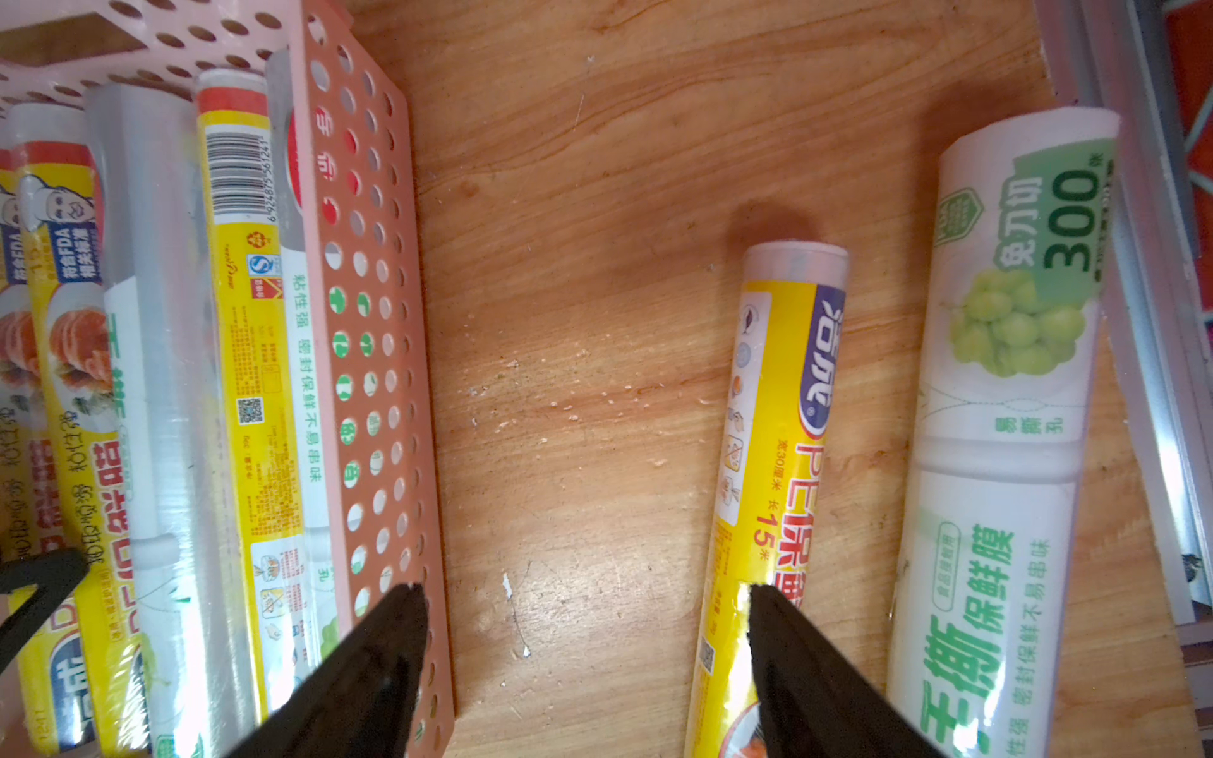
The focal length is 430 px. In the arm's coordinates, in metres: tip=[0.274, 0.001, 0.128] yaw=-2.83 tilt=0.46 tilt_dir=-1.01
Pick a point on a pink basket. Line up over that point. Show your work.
Pink basket: at (373, 324)
Where the gripper would land: (625, 475)
Gap right in the image ≈ -0.100 m
Gap up in the image ≈ 0.065 m
Image right, in the arm's axes = (cos(yaw), sin(yaw)) = (cos(-2.83), sin(-2.83)) = (-0.952, -0.307)
Image up, in the arm's axes = (-sin(yaw), cos(yaw)) = (0.307, -0.952)
Move = gap right * image right + gap up * image up = -0.100 * (-0.952, -0.307) + 0.065 * (0.307, -0.952) = (0.115, -0.031) m
Target = tip + move = (0.274, 0.001) + (0.115, -0.031) = (0.389, -0.030) m
Length of the move = sqrt(0.115^2 + (-0.031)^2) = 0.119 m
Already lined up (within 0.02 m)? 0.119 >= 0.02, so no
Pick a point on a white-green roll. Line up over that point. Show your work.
White-green roll: at (1011, 393)
Where the gripper would land: (625, 475)
Gap right in the image ≈ 0.137 m
Gap up in the image ≈ 0.043 m
Image right, in the arm's axes = (cos(yaw), sin(yaw)) = (cos(-2.83), sin(-2.83)) = (-0.952, -0.307)
Image up, in the arm's axes = (-sin(yaw), cos(yaw)) = (0.307, -0.952)
Move = gap right * image right + gap up * image up = 0.137 * (-0.952, -0.307) + 0.043 * (0.307, -0.952) = (-0.117, -0.083) m
Target = tip + move = (0.274, 0.001) + (-0.117, -0.083) = (0.157, -0.082) m
Length of the move = sqrt((-0.117)^2 + (-0.083)^2) = 0.143 m
Already lined up (within 0.02 m)? 0.143 >= 0.02, so no
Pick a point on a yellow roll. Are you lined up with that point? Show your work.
Yellow roll: at (781, 427)
Where the gripper would land: (625, 475)
Gap right in the image ≈ 0.062 m
Gap up in the image ≈ 0.029 m
Image right, in the arm's axes = (cos(yaw), sin(yaw)) = (cos(-2.83), sin(-2.83)) = (-0.952, -0.307)
Image up, in the arm's axes = (-sin(yaw), cos(yaw)) = (0.307, -0.952)
Move = gap right * image right + gap up * image up = 0.062 * (-0.952, -0.307) + 0.029 * (0.307, -0.952) = (-0.050, -0.047) m
Target = tip + move = (0.274, 0.001) + (-0.050, -0.047) = (0.224, -0.046) m
Length of the move = sqrt((-0.050)^2 + (-0.047)^2) = 0.069 m
Lined up (within 0.02 m)? 0.069 >= 0.02, so no
